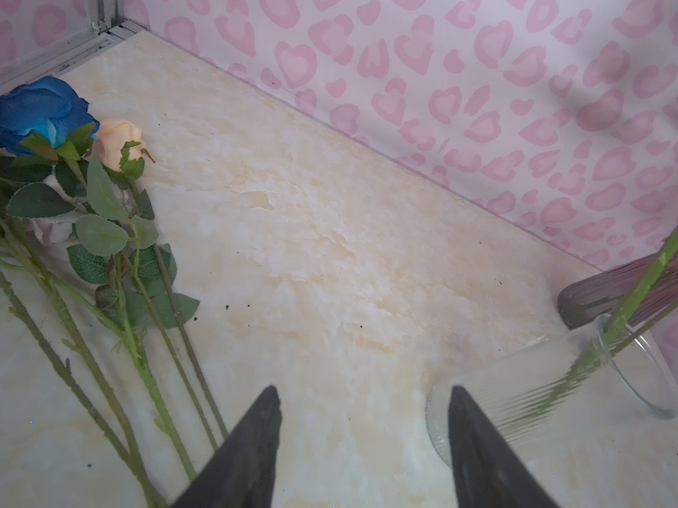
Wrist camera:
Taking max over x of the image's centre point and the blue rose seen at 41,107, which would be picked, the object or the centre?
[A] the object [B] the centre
[B] the centre
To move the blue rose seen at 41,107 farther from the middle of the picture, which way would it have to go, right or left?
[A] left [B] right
[A] left
